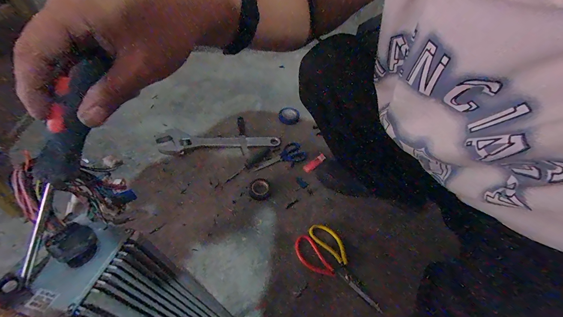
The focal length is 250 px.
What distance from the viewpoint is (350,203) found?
603mm

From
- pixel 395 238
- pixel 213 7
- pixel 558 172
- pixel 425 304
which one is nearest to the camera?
pixel 558 172

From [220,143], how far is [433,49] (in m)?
0.628

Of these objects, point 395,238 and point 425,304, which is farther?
point 395,238

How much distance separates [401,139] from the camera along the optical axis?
0.816 feet

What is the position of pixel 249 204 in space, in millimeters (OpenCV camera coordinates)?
(-81, 116, 624)

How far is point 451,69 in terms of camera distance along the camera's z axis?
174 mm

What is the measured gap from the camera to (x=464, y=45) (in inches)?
6.39

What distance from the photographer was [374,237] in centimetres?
55.2

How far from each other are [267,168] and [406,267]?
40.0 cm

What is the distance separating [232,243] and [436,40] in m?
0.524

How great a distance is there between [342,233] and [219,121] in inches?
20.00

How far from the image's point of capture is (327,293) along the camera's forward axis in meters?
0.505

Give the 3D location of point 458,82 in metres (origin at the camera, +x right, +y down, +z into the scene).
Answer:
(0.126, -0.055, 0.175)

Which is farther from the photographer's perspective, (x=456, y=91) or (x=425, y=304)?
(x=425, y=304)

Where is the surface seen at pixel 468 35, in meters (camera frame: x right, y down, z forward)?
(0.122, -0.080, 0.159)

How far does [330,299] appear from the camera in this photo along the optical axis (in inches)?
19.68

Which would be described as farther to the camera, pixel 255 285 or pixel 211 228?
pixel 211 228

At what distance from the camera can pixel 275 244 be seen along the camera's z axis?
1.843 ft

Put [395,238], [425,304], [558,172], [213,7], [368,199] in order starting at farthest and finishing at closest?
[368,199]
[395,238]
[425,304]
[213,7]
[558,172]

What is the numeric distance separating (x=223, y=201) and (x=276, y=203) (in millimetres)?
135

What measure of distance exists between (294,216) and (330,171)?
163 millimetres

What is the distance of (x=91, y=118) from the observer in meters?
0.186
